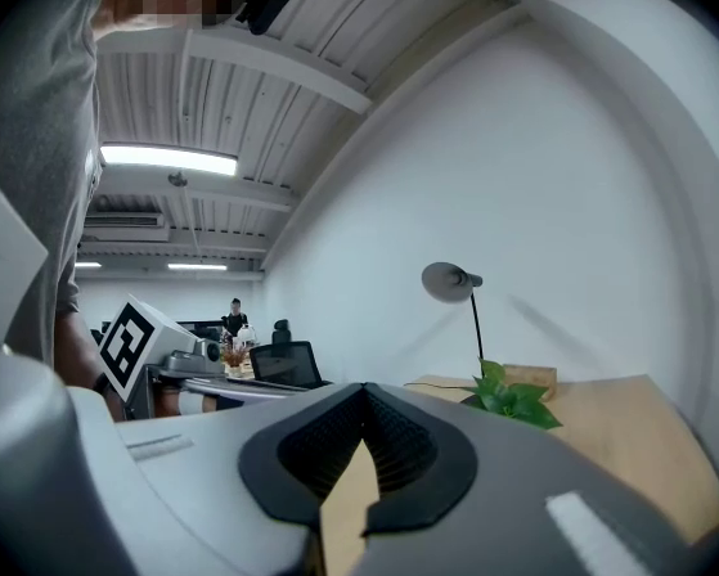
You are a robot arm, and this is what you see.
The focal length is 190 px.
I'm trying to figure out how much farther back the point at (347,347) is than the point at (421,332). Any idea? Roughly is fine. Don't use digits.
Answer:
Fifty-five centimetres
depth of the point at (292,255)
Roughly is fine. Don't use digits.
Answer:
Two hundred seventy centimetres
What's the camera's distance to the point at (317,268)? Roughly is fine. Don't use digits.
Answer:
Two hundred four centimetres
Tell me the distance from the viewpoint to the point at (369,466). Roughly is fine. Don't use digits.
Answer:
Thirty-six centimetres
How far into the scene is the point at (189,298), counting from the camera? Roughly is fine. Don't use digits.
Answer:
Three hundred seventy-two centimetres
Please report the distance between the lens and the point at (261,162). Roughly is fine. Don't use digits.
Answer:
One hundred ninety-one centimetres
Any idea how far the point at (317,268) is from the point at (347,347)? Roughly is fine. Don't use digits.
Answer:
Ninety-two centimetres
